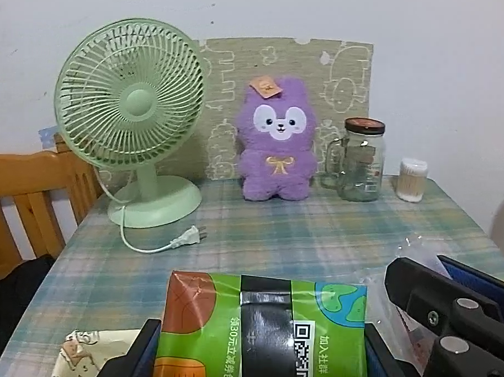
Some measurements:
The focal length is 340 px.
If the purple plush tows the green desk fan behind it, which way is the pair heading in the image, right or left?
Right.
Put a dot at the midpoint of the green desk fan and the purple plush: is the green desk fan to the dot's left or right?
Left.
